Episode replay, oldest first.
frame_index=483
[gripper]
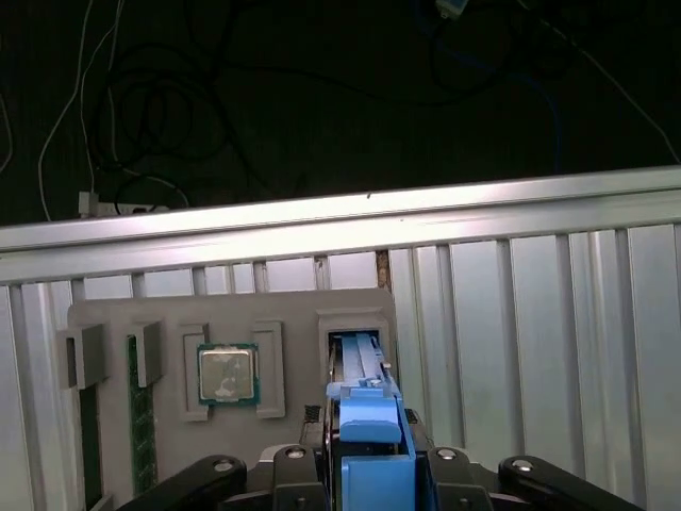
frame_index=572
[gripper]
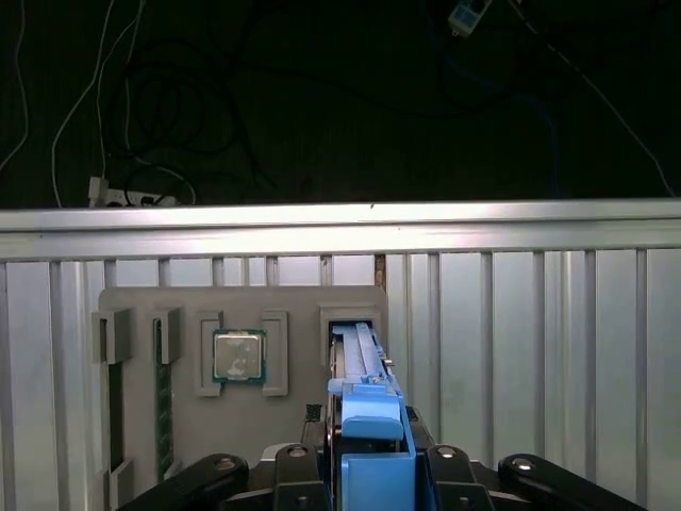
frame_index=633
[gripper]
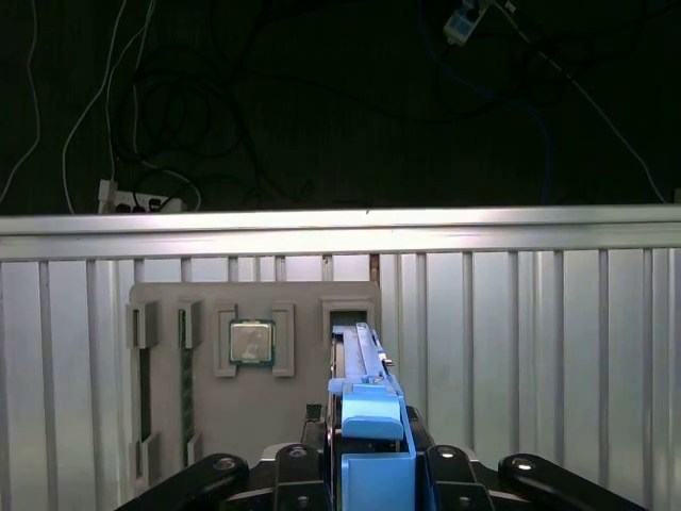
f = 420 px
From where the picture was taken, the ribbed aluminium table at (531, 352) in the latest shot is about 36.5 cm away.
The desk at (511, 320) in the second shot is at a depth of 31.8 cm.
